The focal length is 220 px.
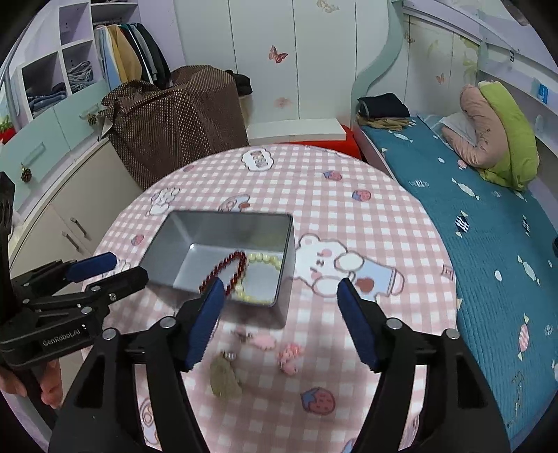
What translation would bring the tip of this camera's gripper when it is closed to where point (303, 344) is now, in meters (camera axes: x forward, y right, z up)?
(0.052, 0.022, -0.075)

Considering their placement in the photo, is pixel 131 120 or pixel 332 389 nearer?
pixel 332 389

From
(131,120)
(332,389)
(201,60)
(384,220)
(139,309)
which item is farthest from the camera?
(201,60)

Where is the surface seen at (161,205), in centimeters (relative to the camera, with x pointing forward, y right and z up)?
(35.5, -21.5, 4.0)

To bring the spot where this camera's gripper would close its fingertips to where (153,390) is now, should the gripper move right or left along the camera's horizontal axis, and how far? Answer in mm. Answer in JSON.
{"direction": "left", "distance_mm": 37}

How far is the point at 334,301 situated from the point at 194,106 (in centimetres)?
79.2

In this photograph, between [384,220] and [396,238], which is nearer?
[396,238]

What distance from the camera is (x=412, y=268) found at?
0.218m

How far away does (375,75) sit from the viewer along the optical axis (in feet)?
3.519

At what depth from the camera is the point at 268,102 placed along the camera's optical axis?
1.312 metres

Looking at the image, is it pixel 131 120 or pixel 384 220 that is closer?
pixel 384 220

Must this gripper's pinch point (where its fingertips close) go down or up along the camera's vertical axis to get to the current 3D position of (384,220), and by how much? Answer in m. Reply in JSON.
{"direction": "up", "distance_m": 0.045}

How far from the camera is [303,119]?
55.02 inches

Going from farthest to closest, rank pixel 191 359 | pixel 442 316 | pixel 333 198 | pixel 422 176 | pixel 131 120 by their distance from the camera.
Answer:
pixel 422 176
pixel 131 120
pixel 333 198
pixel 442 316
pixel 191 359

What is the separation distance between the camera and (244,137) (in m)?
1.132

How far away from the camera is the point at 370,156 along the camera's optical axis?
1094 millimetres

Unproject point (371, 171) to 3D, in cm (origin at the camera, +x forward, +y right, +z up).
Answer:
(35.4, 16.8, 10.0)

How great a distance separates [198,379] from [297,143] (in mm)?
1267

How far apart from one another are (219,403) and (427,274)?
263 millimetres

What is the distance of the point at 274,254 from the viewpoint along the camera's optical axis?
25.4 cm

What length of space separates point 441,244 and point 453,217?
0.576 m

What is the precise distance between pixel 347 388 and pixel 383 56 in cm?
163.4

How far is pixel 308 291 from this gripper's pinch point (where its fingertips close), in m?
0.101

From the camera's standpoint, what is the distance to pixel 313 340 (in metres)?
0.183

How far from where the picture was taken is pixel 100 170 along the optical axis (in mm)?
668

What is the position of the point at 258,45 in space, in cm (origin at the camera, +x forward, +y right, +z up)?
(100.0, -12.6, 115.4)

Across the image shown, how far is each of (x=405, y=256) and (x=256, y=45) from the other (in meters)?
1.449
